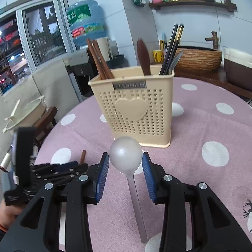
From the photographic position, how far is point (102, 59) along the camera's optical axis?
217mm

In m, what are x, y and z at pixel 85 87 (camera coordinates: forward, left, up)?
(0.994, 0.368, 0.341)

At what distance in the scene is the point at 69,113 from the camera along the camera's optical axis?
0.469 meters

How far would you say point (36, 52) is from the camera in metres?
0.638

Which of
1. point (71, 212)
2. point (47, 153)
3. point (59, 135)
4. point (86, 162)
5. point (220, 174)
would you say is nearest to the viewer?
point (71, 212)

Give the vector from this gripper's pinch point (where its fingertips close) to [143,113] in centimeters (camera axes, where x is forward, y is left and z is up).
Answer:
(7.0, -2.9, 5.7)

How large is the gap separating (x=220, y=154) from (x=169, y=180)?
20.6 centimetres

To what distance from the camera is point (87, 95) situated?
3.313 ft

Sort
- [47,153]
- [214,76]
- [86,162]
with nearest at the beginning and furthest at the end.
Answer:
[86,162] < [47,153] < [214,76]

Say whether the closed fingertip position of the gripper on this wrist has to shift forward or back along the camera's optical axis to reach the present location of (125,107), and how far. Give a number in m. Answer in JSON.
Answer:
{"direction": "forward", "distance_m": 0.073}

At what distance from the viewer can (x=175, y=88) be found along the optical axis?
0.446 m

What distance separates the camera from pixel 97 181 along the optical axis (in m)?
0.074

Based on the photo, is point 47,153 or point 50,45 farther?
point 50,45

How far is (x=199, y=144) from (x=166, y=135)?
0.086 m

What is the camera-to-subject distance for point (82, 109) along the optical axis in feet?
1.532

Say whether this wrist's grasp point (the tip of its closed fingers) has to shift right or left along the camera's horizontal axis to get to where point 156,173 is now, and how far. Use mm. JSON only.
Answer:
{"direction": "right", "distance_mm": 23}

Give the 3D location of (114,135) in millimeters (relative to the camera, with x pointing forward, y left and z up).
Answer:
(273, 26, -21)

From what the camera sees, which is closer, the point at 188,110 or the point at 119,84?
the point at 119,84

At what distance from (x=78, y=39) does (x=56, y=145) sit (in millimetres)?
771

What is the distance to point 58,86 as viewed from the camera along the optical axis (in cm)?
85.6

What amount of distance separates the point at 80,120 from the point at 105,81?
265 mm

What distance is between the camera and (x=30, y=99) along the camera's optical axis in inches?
27.81

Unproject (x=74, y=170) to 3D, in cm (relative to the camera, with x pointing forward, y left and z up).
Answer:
(18.7, 9.2, -7.9)

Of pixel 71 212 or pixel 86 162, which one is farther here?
pixel 86 162

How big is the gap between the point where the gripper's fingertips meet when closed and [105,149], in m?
0.155

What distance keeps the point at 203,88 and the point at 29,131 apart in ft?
1.830

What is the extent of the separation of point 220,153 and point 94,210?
275 mm
